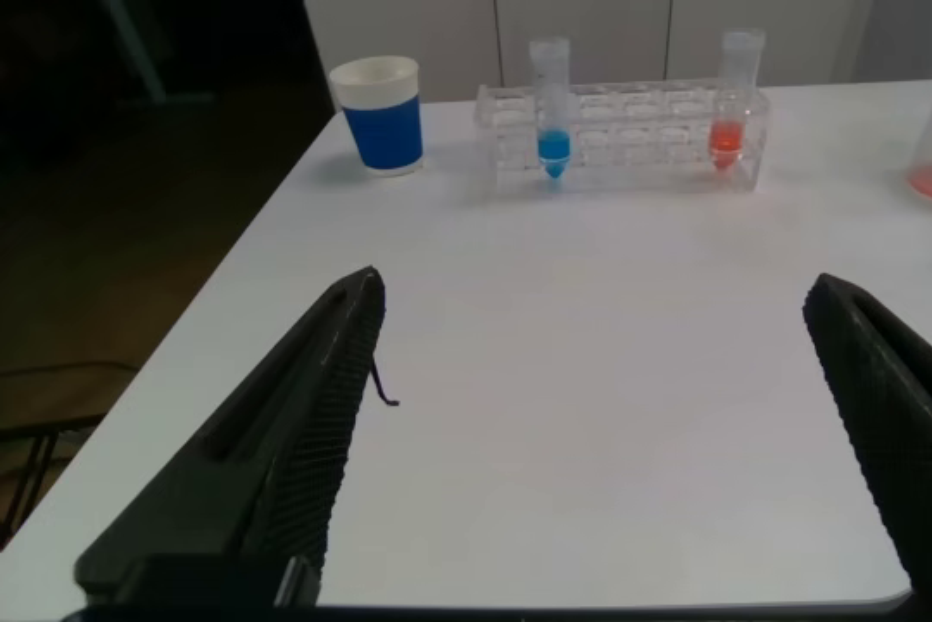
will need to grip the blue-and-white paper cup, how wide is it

6.2 centimetres.

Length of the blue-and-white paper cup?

10.7 centimetres.

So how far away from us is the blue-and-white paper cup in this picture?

51.3 centimetres.

